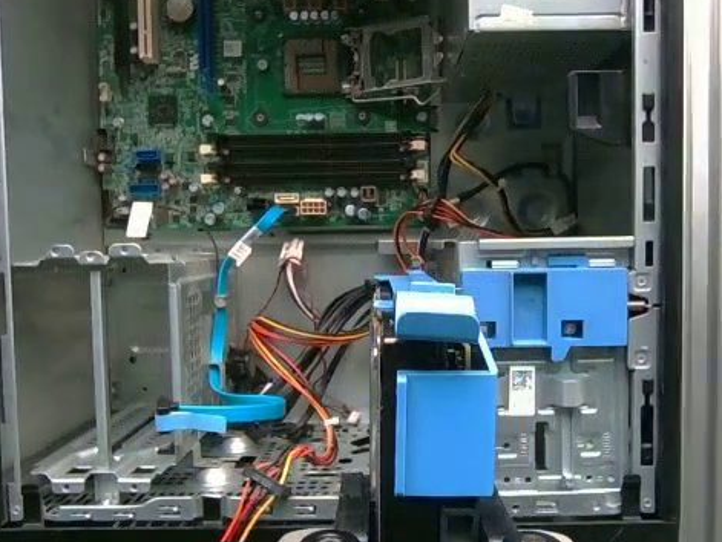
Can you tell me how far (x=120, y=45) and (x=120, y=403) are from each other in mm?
268

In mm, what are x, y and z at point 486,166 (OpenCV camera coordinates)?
(94, -78, 449)

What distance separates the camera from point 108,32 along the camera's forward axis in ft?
1.46

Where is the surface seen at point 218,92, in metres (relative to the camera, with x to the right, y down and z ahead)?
(-0.103, -0.130, 0.444)

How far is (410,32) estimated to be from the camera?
42.8cm

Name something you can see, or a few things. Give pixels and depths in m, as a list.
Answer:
- metal drive cage [566, 414]: 0.303 m

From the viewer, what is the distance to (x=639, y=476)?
0.29m

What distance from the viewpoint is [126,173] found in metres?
0.45

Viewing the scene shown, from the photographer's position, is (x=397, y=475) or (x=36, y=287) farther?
(x=36, y=287)

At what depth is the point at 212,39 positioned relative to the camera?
44.0cm

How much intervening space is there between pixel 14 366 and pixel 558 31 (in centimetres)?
32.1

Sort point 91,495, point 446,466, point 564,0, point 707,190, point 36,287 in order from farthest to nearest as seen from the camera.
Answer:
point 707,190 > point 36,287 > point 91,495 > point 564,0 > point 446,466

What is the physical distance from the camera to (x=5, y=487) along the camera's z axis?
309 millimetres

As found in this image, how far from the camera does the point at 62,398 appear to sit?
38.8 cm

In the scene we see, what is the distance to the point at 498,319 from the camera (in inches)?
11.51

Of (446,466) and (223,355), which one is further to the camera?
(223,355)

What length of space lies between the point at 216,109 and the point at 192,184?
0.190ft

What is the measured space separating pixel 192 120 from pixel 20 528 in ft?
0.92
